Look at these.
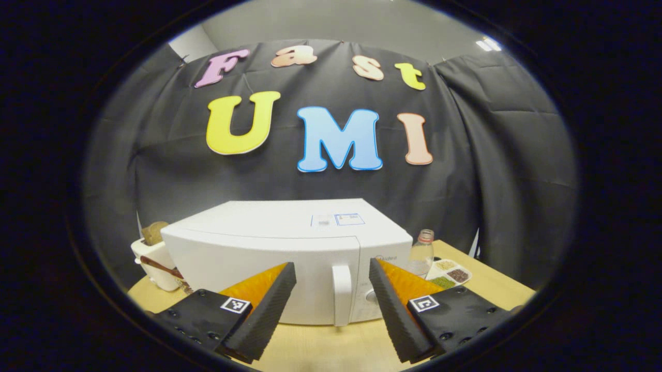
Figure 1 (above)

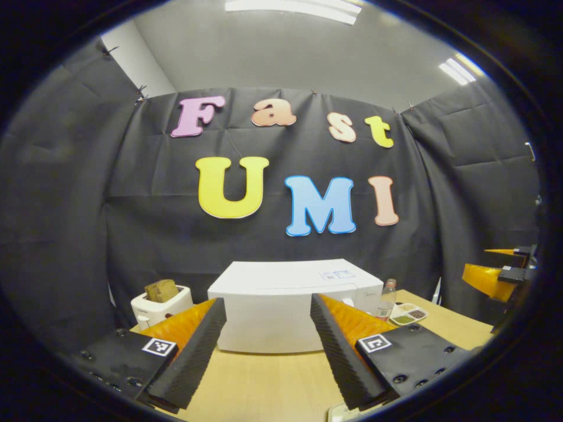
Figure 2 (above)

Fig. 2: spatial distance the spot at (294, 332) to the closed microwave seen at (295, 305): 10 cm
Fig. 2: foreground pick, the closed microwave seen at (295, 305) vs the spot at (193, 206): the closed microwave seen at (295, 305)
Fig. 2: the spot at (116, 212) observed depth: 65 cm
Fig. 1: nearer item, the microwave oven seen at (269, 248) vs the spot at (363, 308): the microwave oven seen at (269, 248)
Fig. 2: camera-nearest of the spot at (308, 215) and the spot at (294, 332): the spot at (294, 332)
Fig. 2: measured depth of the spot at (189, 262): 76 cm
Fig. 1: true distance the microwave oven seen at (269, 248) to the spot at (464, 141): 113 cm
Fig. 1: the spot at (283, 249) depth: 18 cm
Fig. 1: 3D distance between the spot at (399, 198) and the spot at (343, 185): 27 cm
